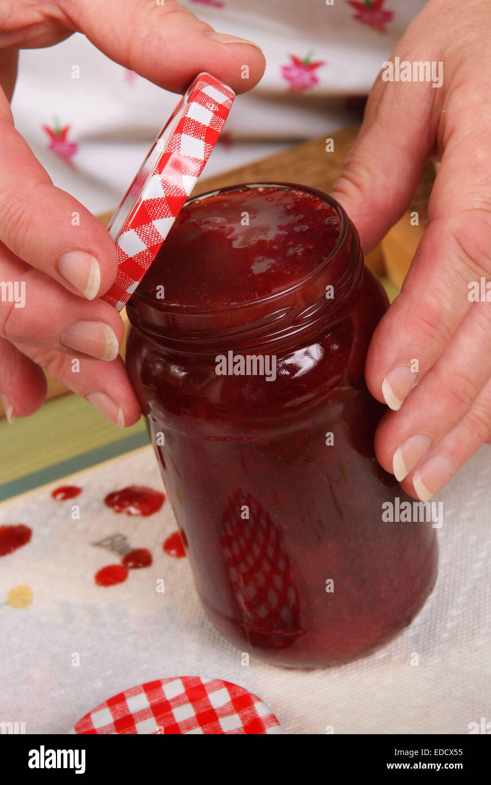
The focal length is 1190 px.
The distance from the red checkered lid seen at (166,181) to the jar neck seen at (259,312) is 4.2 cm.
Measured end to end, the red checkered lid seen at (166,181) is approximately 6.6 cm.
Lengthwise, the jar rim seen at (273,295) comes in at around 5.7 cm.
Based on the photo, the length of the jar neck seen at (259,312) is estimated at 6.0 cm.
